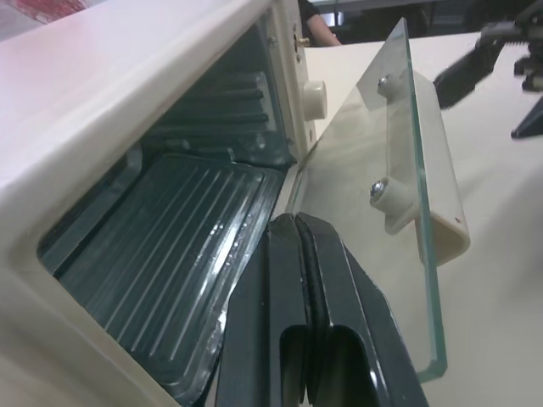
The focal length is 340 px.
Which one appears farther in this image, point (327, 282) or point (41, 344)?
point (41, 344)

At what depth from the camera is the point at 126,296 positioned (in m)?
0.248

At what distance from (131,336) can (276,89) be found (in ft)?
0.739

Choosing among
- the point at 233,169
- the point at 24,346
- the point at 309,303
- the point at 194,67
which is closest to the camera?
the point at 309,303

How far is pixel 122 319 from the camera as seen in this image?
235 mm

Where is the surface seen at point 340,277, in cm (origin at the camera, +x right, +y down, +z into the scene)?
(1.4, 1.5, 6.7)

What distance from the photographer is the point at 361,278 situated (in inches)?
2.69

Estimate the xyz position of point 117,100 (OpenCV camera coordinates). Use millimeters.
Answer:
(-53, -36, 115)

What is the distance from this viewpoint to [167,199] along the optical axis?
327mm

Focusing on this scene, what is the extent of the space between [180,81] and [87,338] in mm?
101

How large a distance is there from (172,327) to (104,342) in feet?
0.395

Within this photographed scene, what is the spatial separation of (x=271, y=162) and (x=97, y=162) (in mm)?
250

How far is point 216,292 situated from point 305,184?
0.397ft

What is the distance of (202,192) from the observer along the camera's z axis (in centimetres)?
33.1

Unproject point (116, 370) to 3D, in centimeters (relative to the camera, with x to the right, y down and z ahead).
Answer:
(-5.3, 5.7, 11.3)

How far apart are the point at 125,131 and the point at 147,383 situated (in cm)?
9.5

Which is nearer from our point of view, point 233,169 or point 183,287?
point 183,287

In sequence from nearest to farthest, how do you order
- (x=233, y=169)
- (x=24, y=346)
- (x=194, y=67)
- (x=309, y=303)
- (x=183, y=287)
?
1. (x=309, y=303)
2. (x=24, y=346)
3. (x=194, y=67)
4. (x=183, y=287)
5. (x=233, y=169)

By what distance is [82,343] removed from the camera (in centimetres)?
10.2

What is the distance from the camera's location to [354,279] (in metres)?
0.068

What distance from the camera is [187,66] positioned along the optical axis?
14.3cm

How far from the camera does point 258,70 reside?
284 mm

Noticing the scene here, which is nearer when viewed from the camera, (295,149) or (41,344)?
(41,344)
